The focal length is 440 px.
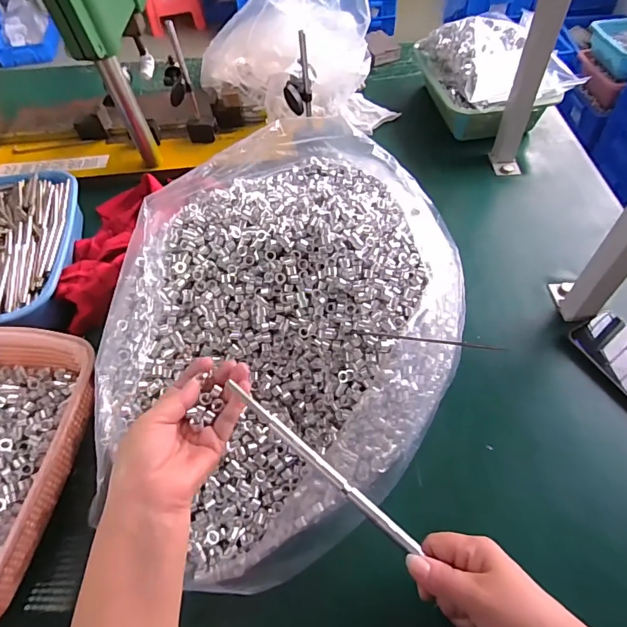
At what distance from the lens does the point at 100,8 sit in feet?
1.818

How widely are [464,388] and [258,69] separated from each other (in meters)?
0.655

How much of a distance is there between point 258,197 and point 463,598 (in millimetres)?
436

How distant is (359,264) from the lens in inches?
18.67

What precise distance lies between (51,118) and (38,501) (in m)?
0.750

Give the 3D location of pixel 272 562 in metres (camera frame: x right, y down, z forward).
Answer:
(-0.035, 0.214, 0.387)

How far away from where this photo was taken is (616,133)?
1.349 meters

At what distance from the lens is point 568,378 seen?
1.621 feet

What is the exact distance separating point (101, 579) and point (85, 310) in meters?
0.336

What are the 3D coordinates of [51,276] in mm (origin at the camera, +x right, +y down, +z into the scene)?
(-328, -48, 560)

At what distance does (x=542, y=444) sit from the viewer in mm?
472

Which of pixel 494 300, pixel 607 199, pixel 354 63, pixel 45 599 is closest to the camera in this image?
pixel 45 599

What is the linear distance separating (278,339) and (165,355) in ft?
0.386

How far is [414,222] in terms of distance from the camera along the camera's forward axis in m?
0.520

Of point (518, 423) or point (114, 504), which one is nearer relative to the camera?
point (114, 504)

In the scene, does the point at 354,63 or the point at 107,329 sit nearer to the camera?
the point at 107,329

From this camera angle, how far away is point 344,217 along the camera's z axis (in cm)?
49.1

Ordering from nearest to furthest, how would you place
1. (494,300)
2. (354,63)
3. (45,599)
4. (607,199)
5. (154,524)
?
1. (154,524)
2. (45,599)
3. (494,300)
4. (607,199)
5. (354,63)

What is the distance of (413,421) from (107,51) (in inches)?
23.72

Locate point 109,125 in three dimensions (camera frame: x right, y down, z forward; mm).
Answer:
(-367, -340, 793)

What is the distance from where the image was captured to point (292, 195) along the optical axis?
522 mm

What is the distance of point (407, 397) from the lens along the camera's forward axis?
0.436 meters
